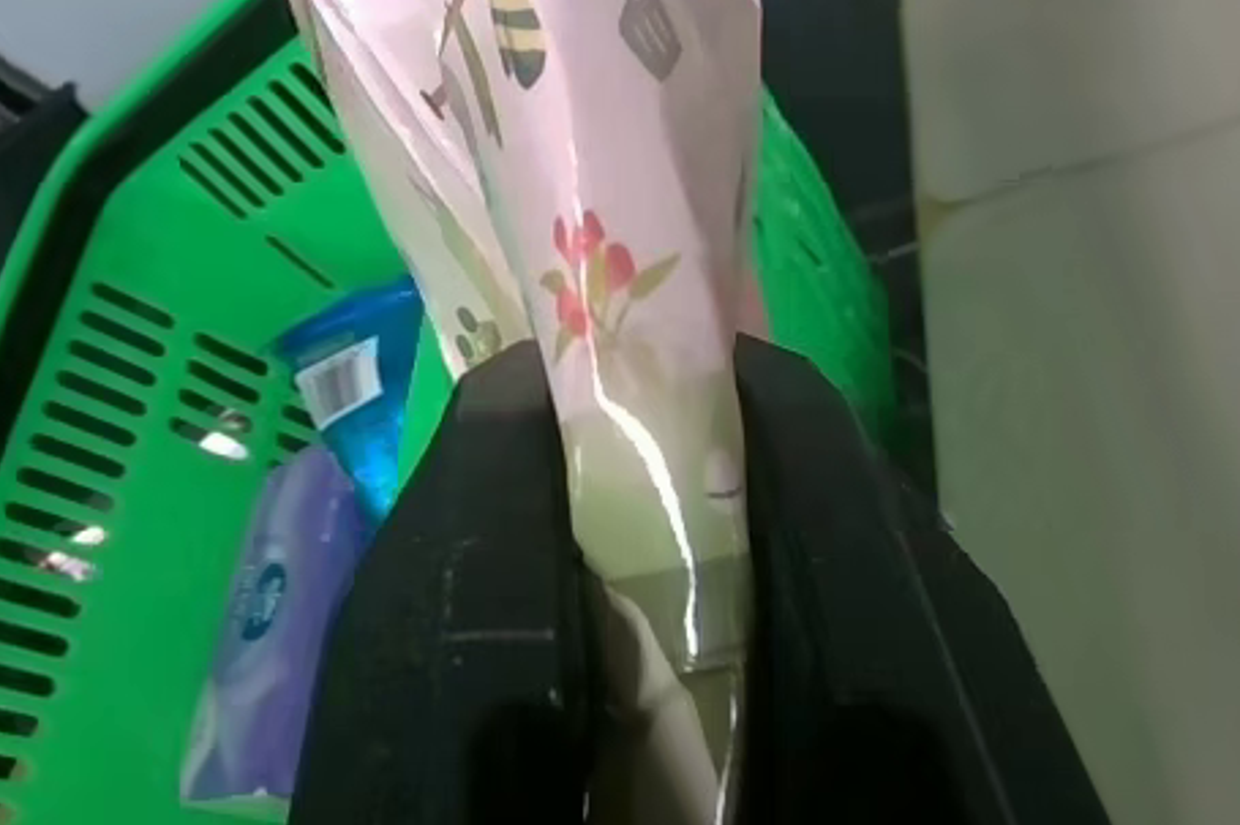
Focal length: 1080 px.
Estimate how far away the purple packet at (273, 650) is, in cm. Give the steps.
Actual size ≈ 11.3 cm
Edges: (228, 808), (329, 454)
Size in pixels = √((329 - 228)² + (808 - 454)²) = 368 px
Distance = focal length · actual size / size in pixels = 1080 · 11.3 / 368 = 33.2 cm
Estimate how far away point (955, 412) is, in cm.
26.1
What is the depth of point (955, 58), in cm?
31.4
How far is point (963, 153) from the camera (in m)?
0.296
